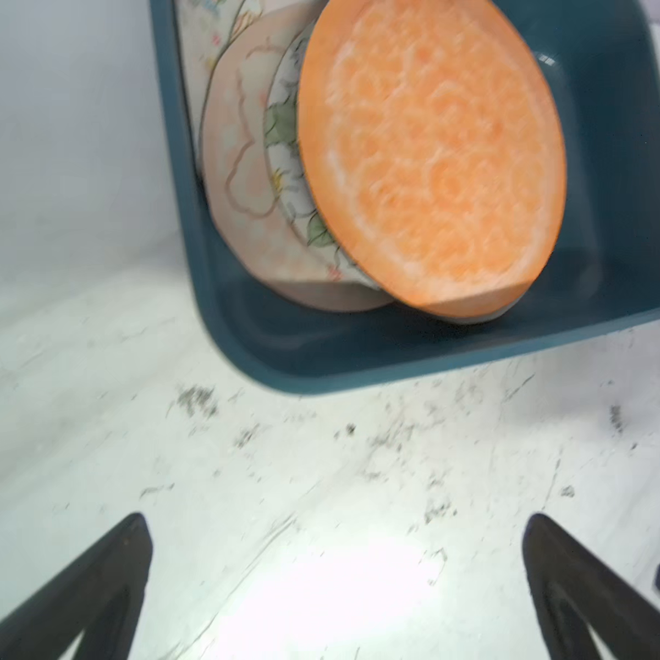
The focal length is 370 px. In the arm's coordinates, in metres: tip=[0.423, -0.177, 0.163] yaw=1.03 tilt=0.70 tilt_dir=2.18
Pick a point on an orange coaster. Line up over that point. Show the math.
Orange coaster: pixel (431, 154)
Going straight down, the gripper lands at: (269, 451)
Offset right in the picture ≈ 0.090 m
Offset up in the picture ≈ 0.176 m
Picture right, in the arm's axes = (cos(yaw), sin(yaw)) = (cos(1.03), sin(1.03)) = (0.515, 0.857)
Picture up, in the arm's axes = (-sin(yaw), cos(yaw)) = (-0.857, 0.515)
Move = offset right × picture right + offset up × picture up = 0.090 × (0.515, 0.857) + 0.176 × (-0.857, 0.515) = (-0.104, 0.168) m
Goal = tip + move = (0.423, -0.177) + (-0.104, 0.168) = (0.319, -0.009) m
Length of the move = √((-0.104)² + 0.168²) = 0.198 m
Lined up before the move (within 0.02 m)? 0.198 ≥ 0.02, so no
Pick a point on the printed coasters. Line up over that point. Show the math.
Printed coasters: pixel (246, 172)
Going straight down, the gripper lands at: (269, 451)
Offset right in the picture ≈ -0.023 m
Offset up in the picture ≈ 0.155 m
Picture right, in the arm's axes = (cos(yaw), sin(yaw)) = (cos(1.03), sin(1.03)) = (0.515, 0.857)
Picture up, in the arm's axes = (-sin(yaw), cos(yaw)) = (-0.857, 0.515)
Move = offset right × picture right + offset up × picture up = -0.023 × (0.515, 0.857) + 0.155 × (-0.857, 0.515) = (-0.145, 0.060) m
Goal = tip + move = (0.423, -0.177) + (-0.145, 0.060) = (0.278, -0.117) m
Length of the move = √((-0.145)² + 0.060²) = 0.157 m
Lined up before the move (within 0.02 m)? 0.157 ≥ 0.02, so no
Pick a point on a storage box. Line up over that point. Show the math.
Storage box: pixel (633, 172)
Going straight down, the gripper lands at: (269, 451)
Offset right in the picture ≈ 0.281 m
Offset up in the picture ≈ 0.200 m
Picture right, in the arm's axes = (cos(yaw), sin(yaw)) = (cos(1.03), sin(1.03)) = (0.515, 0.857)
Picture up, in the arm's axes = (-sin(yaw), cos(yaw)) = (-0.857, 0.515)
Move = offset right × picture right + offset up × picture up = 0.281 × (0.515, 0.857) + 0.200 × (-0.857, 0.515) = (-0.027, 0.344) m
Goal = tip + move = (0.423, -0.177) + (-0.027, 0.344) = (0.396, 0.167) m
Length of the move = √((-0.027)² + 0.344²) = 0.345 m
Lined up before the move (within 0.02 m)? 0.345 ≥ 0.02, so no
